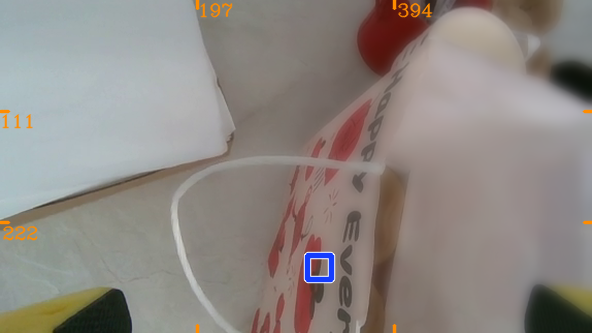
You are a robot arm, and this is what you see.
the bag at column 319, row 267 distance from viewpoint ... 8.1 inches
